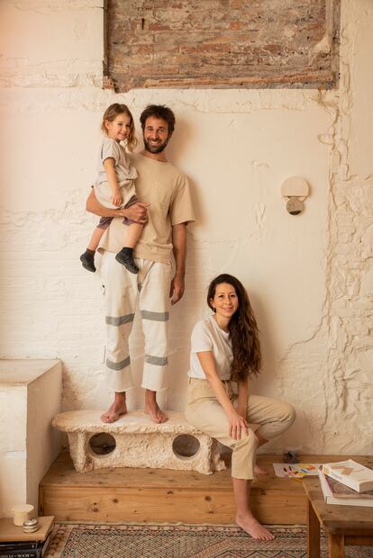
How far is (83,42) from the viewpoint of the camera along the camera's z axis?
311 centimetres

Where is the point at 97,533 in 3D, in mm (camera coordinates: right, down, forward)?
(-426, 1223, 2586)

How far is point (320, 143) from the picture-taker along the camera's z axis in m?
3.11

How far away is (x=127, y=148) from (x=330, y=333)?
1.58 metres

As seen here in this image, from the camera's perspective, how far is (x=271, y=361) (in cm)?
316

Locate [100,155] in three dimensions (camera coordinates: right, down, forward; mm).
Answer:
(-452, -650, 2826)

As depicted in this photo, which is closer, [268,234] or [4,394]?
[4,394]

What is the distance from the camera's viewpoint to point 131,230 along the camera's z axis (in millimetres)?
2877

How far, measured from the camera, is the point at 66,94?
312 cm

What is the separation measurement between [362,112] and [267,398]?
5.63ft

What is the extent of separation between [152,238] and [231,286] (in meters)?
0.50

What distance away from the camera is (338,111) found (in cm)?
311

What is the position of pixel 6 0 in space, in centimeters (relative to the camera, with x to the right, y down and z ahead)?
(-104, -161, 311)

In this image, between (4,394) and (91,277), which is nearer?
(4,394)

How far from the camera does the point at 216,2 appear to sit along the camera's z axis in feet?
10.4

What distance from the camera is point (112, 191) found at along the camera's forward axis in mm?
2820

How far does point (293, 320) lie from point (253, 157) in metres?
0.98

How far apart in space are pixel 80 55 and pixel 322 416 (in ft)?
8.30

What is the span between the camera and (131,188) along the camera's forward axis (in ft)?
9.45

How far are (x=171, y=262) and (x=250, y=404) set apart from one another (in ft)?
3.02
